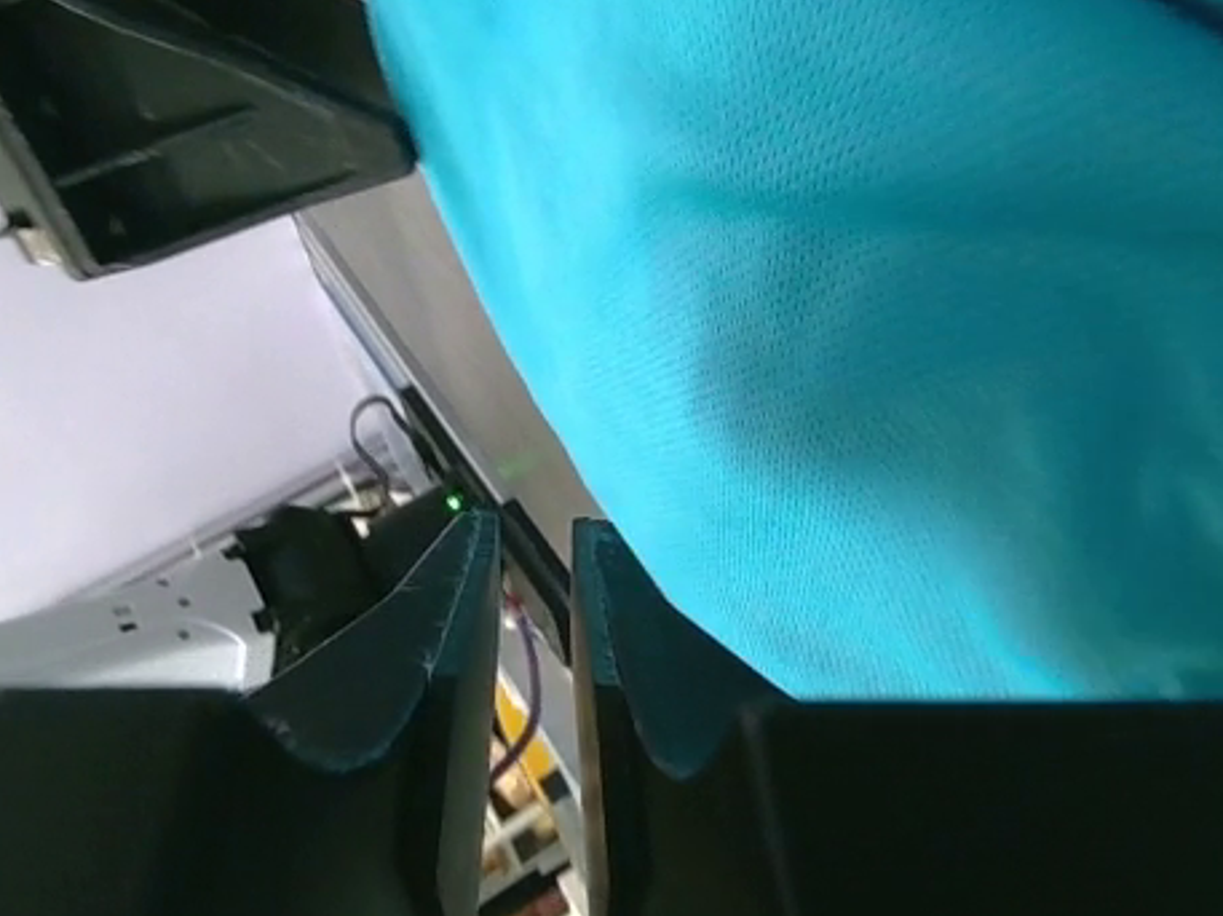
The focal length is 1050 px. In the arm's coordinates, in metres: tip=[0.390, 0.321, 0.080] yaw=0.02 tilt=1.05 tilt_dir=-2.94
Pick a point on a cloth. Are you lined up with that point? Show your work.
Cloth: at (1111, 44)
Going straight down, the gripper lands at: (707, 433)
Offset right in the image ≈ 0.014 m
Offset up in the image ≈ 0.075 m
Image right, in the arm's axes = (cos(yaw), sin(yaw)) = (cos(0.02), sin(0.02)) = (1.000, 0.020)
Image up, in the arm's axes = (-sin(yaw), cos(yaw)) = (-0.020, 1.000)
Move = offset right × image right + offset up × image up = 0.014 × (1.000, 0.020) + 0.075 × (-0.020, 1.000) = (0.013, 0.075) m
Target = tip + move = (0.390, 0.321) + (0.013, 0.075) = (0.403, 0.396) m
Length of the move = √(0.013² + 0.075²) = 0.076 m
Lined up (within 0.02 m)? 0.076 ≥ 0.02, so no
